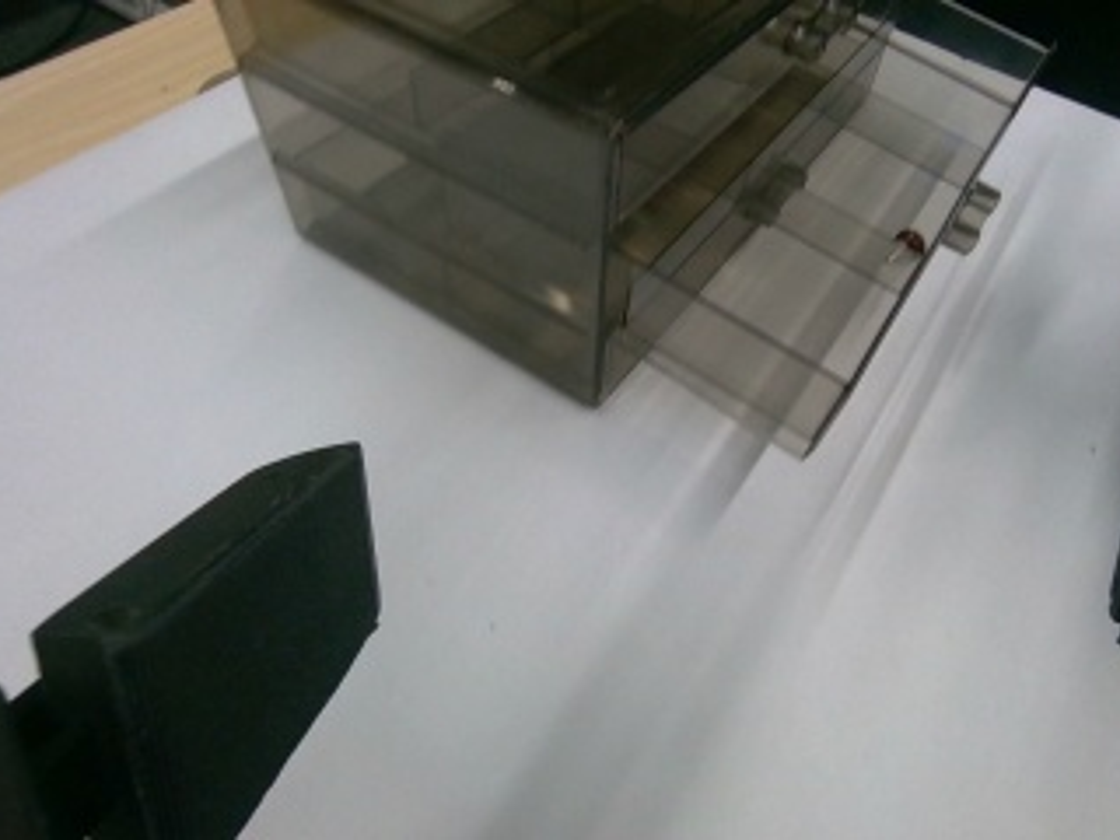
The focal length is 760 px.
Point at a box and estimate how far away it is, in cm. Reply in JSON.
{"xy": [642, 180], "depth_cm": 19.0}
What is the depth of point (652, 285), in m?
0.203
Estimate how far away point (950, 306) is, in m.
0.305
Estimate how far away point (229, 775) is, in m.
0.066
